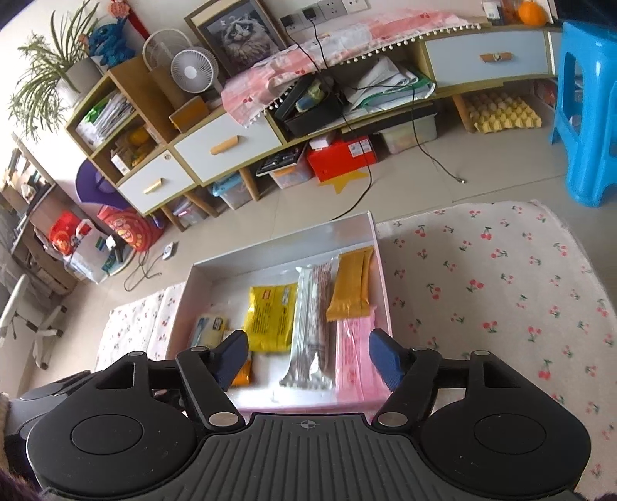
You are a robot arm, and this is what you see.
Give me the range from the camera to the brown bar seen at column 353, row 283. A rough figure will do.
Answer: It's 28 centimeters away.
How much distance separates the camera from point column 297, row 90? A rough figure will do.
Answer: Depth: 74 centimeters.
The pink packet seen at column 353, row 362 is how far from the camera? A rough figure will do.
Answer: Estimated at 22 centimeters.
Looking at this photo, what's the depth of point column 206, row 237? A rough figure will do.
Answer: Maybe 116 centimeters.
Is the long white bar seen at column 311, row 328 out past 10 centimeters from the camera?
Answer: Yes.
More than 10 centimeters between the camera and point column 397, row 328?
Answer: Yes.
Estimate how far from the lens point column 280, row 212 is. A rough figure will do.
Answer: It's about 103 centimeters away.
